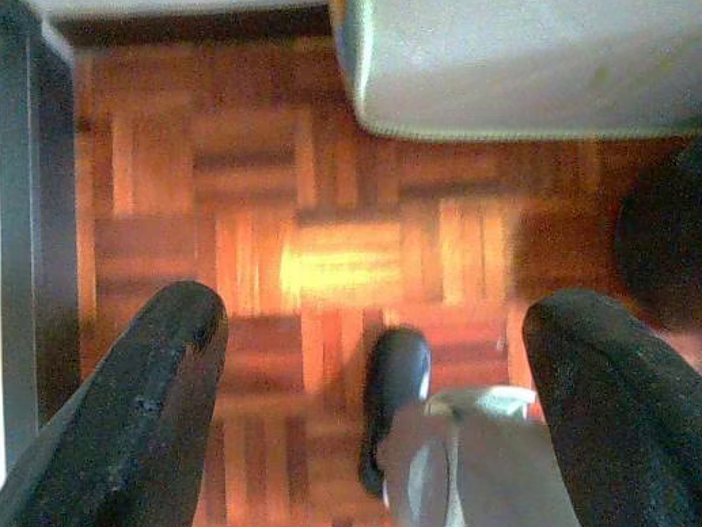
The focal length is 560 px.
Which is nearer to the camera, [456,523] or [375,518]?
[456,523]

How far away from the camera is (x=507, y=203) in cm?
66.5

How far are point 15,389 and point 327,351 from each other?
33.1 centimetres

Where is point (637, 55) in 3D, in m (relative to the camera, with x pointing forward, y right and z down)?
(0.456, 0.232, -0.169)

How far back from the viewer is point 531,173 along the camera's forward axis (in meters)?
0.667

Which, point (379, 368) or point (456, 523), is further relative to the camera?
point (379, 368)

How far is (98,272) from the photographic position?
0.652 meters

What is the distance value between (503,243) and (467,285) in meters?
0.066

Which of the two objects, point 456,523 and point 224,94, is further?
point 224,94

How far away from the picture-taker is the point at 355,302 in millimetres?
657

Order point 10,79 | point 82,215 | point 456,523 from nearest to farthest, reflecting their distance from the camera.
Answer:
point 456,523, point 10,79, point 82,215

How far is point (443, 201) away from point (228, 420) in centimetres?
36.4

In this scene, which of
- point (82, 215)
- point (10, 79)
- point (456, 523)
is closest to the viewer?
point (456, 523)

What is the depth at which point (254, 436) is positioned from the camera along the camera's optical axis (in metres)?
0.642

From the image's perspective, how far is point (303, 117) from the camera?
0.667 metres

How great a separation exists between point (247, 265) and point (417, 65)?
314 mm

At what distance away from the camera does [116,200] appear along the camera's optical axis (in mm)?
659

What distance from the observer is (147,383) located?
2.58 inches

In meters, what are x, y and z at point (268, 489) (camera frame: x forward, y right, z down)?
(0.637, -0.098, 0.267)

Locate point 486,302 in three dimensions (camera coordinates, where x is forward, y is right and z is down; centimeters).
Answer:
(65.8, 16.0, 4.7)

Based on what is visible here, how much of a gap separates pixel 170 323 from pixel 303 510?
624 millimetres

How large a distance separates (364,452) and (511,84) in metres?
0.419

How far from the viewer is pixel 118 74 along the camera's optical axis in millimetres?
669
